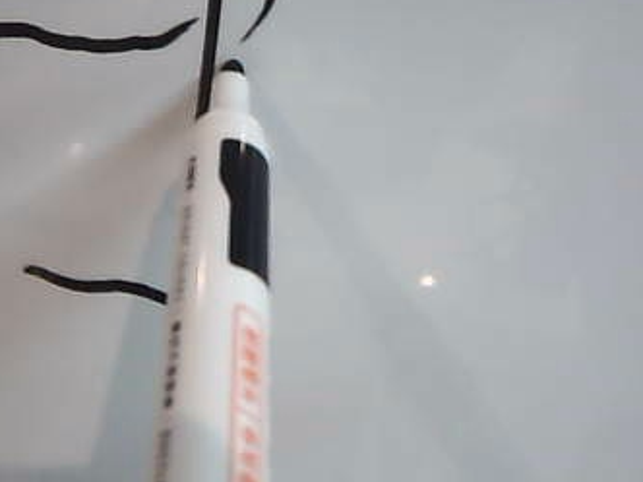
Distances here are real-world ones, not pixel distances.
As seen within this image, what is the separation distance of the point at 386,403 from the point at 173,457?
10.1 cm

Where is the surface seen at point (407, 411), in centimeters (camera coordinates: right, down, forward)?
(1.9, 3.8, 19.8)

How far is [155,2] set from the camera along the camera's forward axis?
0.164 meters

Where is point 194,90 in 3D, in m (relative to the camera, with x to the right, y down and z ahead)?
(-0.025, -0.029, 0.171)

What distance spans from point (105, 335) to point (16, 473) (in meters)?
0.051

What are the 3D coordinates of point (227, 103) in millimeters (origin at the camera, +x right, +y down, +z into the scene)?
(-16, -23, 150)

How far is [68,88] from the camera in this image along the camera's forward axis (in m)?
0.172

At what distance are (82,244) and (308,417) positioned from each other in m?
0.064

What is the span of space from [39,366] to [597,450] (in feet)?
0.421

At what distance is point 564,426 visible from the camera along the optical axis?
19.6 cm

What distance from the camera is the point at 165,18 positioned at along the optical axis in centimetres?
16.5

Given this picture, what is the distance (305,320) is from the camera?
0.189 metres

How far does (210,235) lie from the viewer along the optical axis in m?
0.127

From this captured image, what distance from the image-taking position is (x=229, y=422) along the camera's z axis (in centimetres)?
10.6

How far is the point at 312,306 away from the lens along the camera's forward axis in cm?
18.8

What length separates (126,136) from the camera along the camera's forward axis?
0.577 feet
